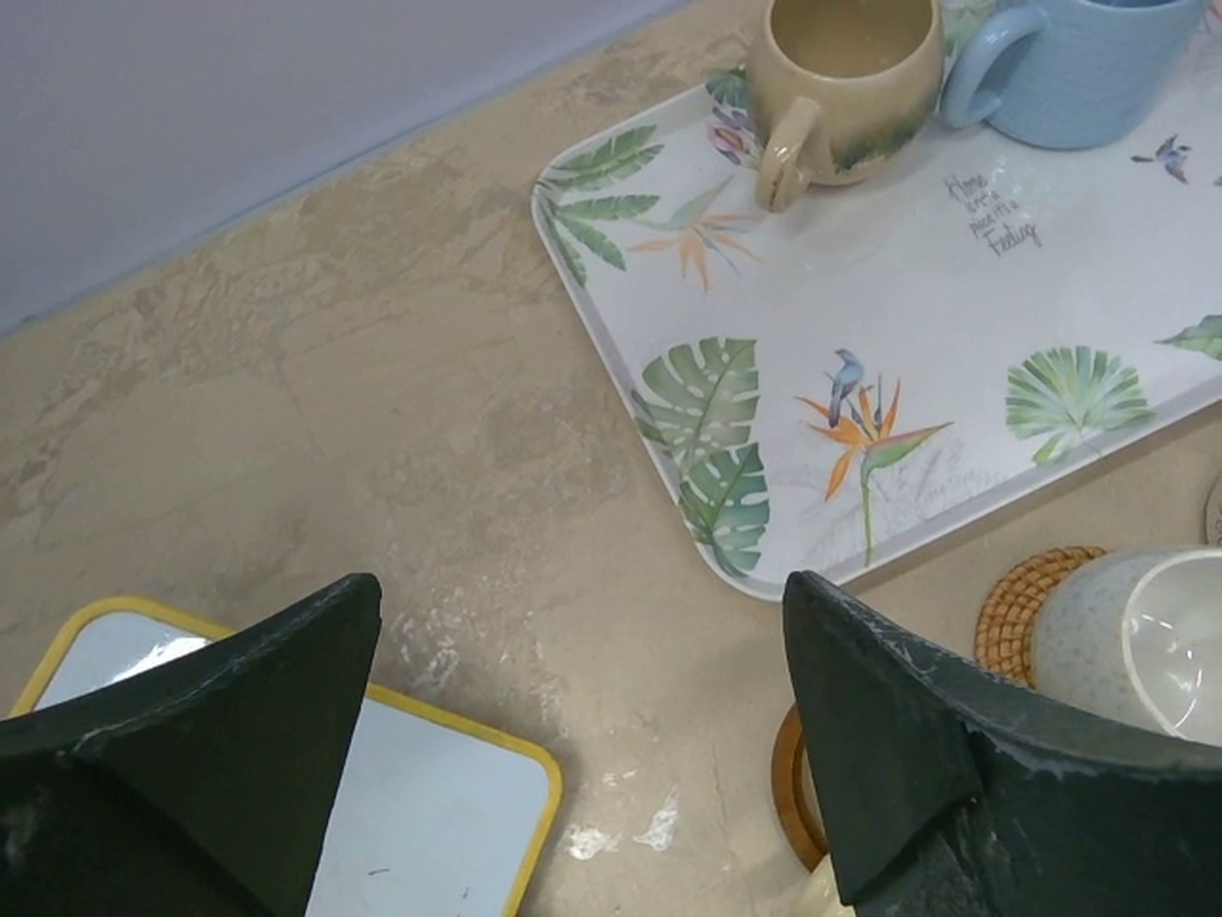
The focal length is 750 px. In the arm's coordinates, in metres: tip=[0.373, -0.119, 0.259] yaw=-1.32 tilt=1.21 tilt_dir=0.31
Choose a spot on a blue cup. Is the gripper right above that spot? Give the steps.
Blue cup: pixel (1062, 75)
Spot straight below the gripper: (676, 689)
Offset right in the image ≈ 0.218 m
Offset up in the image ≈ 0.297 m
Image right, in the arm's axes = (cos(yaw), sin(yaw)) = (cos(-1.32), sin(-1.32)) = (0.248, -0.969)
Image up, in the arm's axes = (-sin(yaw), cos(yaw)) = (0.969, 0.248)
Move = offset right × image right + offset up × image up = 0.218 × (0.248, -0.969) + 0.297 × (0.969, 0.248) = (0.342, -0.138) m
New position = tip + move = (0.373, -0.119) + (0.342, -0.138) = (0.715, -0.257) m
Length of the move = √(0.342² + (-0.138)²) = 0.369 m
Lined up (within 0.02 m)? 0.369 ≥ 0.02, so no
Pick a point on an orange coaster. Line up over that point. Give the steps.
Orange coaster: pixel (1016, 600)
Spot straight below the gripper: (676, 689)
Offset right in the image ≈ 0.165 m
Offset up in the image ≈ 0.037 m
Image right, in the arm's axes = (cos(yaw), sin(yaw)) = (cos(-1.32), sin(-1.32)) = (0.248, -0.969)
Image up, in the arm's axes = (-sin(yaw), cos(yaw)) = (0.969, 0.248)
Move = offset right × image right + offset up × image up = 0.165 × (0.248, -0.969) + 0.037 × (0.969, 0.248) = (0.077, -0.151) m
New position = tip + move = (0.373, -0.119) + (0.077, -0.151) = (0.450, -0.270) m
Length of the move = √(0.077² + (-0.151)²) = 0.169 m
Already lined up (within 0.02 m)? 0.169 ≥ 0.02, so no
